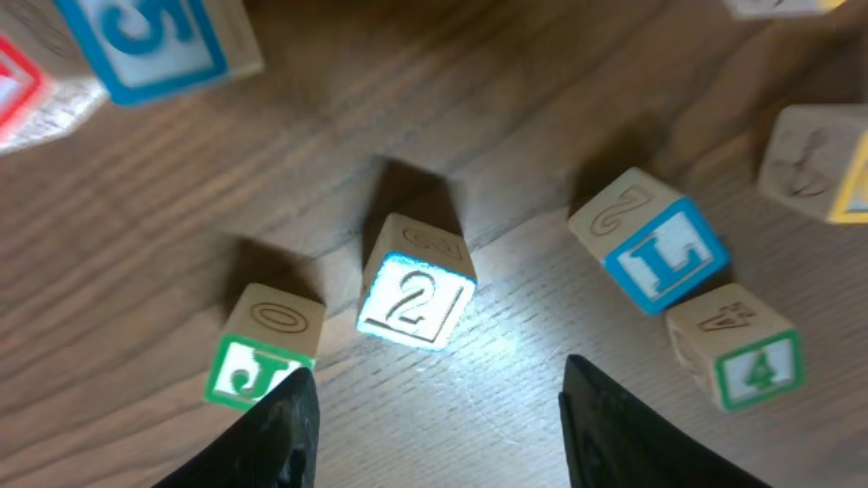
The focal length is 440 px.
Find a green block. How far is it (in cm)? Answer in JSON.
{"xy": [757, 370], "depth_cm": 15.5}
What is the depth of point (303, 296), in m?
0.165
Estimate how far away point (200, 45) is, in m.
0.100
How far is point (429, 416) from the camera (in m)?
0.195
